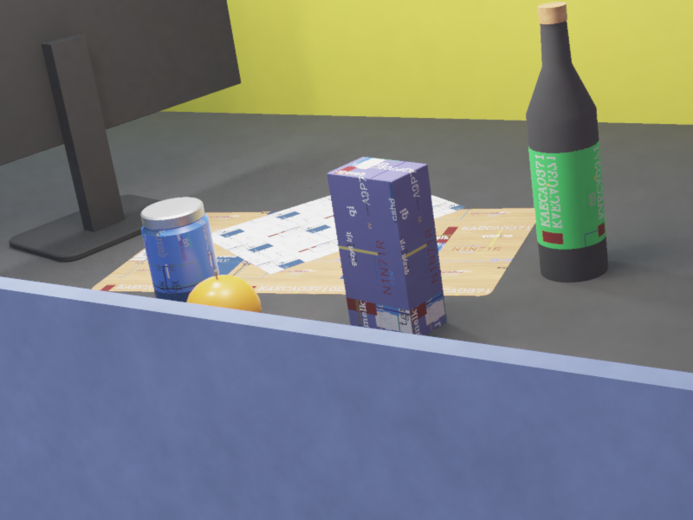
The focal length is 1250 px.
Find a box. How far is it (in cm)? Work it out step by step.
Position in the image: (388, 245)
Endpoints: (339, 253), (436, 240)
Size in pixels = sqrt((436 - 339)^2 + (253 - 240)^2) = 98 px
Real size ≈ 10.4 cm
Distance = focal length * real size / size in pixels = 1250 * 10.4 / 98 = 132.7 cm
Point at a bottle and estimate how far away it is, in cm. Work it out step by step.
Position in the image: (565, 160)
Endpoints: (529, 145), (598, 139)
Size in pixels = sqrt((598 - 529)^2 + (145 - 139)^2) = 69 px
Real size ≈ 7.3 cm
Distance = focal length * real size / size in pixels = 1250 * 7.3 / 69 = 132.2 cm
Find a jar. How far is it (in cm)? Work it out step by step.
Position in the image: (178, 247)
Endpoints: (169, 200), (188, 294)
Size in pixels = sqrt((188 - 169)^2 + (294 - 200)^2) = 96 px
Real size ≈ 10.9 cm
Distance = focal length * real size / size in pixels = 1250 * 10.9 / 96 = 141.9 cm
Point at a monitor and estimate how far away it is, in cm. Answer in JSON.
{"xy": [97, 88], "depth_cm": 176.6}
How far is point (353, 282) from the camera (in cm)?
132.1
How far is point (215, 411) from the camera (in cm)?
93.0
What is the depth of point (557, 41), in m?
1.307
